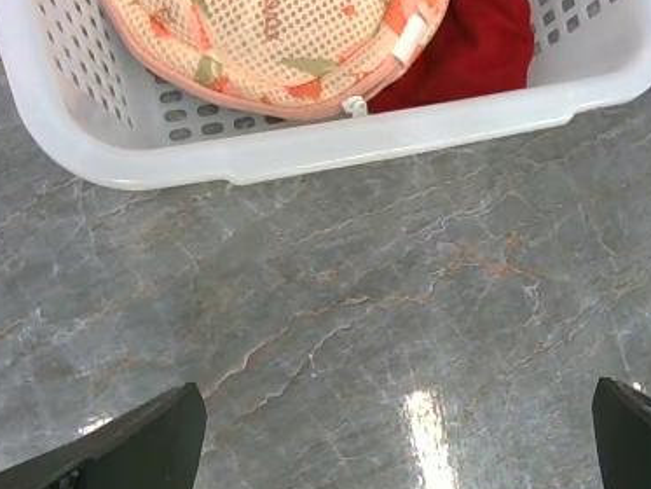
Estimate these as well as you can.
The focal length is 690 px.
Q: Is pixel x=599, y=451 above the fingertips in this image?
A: No.
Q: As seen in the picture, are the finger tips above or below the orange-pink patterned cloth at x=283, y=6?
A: The finger tips appear below the orange-pink patterned cloth at x=283, y=6 in the picture.
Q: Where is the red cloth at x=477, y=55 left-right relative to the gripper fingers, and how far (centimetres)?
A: Lining my fingers up with the red cloth at x=477, y=55 takes a sideways move of 3.8 centimetres right.
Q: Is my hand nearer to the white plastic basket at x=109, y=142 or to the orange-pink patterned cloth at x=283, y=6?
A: Between the white plastic basket at x=109, y=142 and the orange-pink patterned cloth at x=283, y=6, my fingertips are closest to the white plastic basket.
